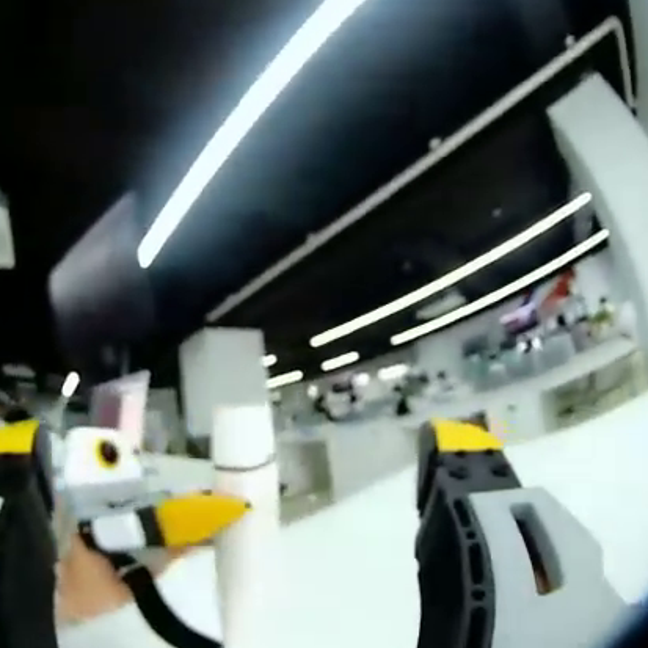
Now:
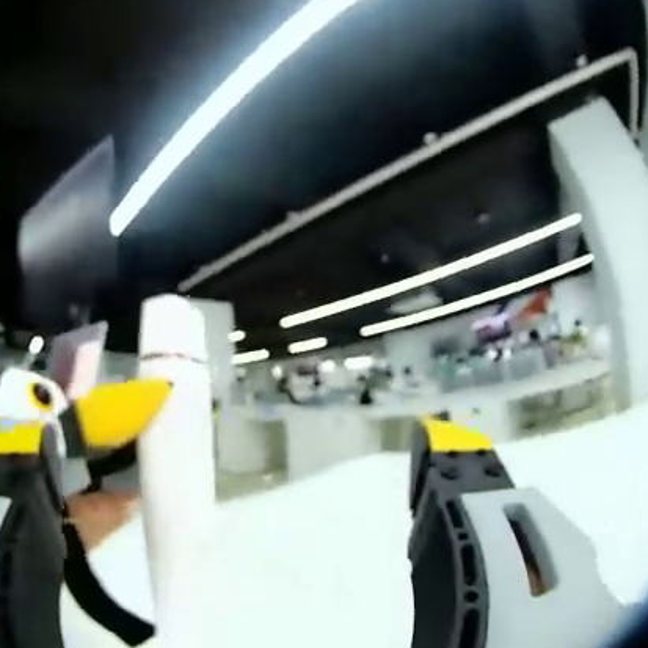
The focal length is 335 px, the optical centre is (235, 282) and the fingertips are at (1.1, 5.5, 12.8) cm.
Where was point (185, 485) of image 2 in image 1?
[251, 532]
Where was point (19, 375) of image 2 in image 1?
[81, 433]
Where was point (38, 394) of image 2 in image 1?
[105, 453]
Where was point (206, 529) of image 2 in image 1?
[267, 562]
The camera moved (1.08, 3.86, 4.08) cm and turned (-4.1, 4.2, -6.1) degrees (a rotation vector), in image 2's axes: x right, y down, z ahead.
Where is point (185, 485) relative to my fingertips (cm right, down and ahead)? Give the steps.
Match in image 1: (251, 532)
Lens distortion: too large to triangulate
Estimated depth ≈ 14.1 cm
Right of the camera ≈ -2.4 cm
Down from the camera ≈ 10.0 cm
From the fingertips = (right, down, depth) - fingertips = (-2.4, 10.0, 14.1) - (1.1, 5.5, 12.8) = (-3.5, 4.5, 1.3) cm
If I closed now, would that point be between the fingertips? no
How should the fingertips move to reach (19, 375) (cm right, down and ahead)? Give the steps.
Match in image 1: (81, 433)
Lens distortion: too large to triangulate
Estimated depth ≈ 21.8 cm
Right of the camera ≈ -17.2 cm
Down from the camera ≈ 7.5 cm
From the fingertips = (right, down, depth) - fingertips = (-17.2, 7.5, 21.8) - (1.1, 5.5, 12.8) = (-18.3, 2.0, 9.0) cm
If I closed now, would that point be between the fingertips? no
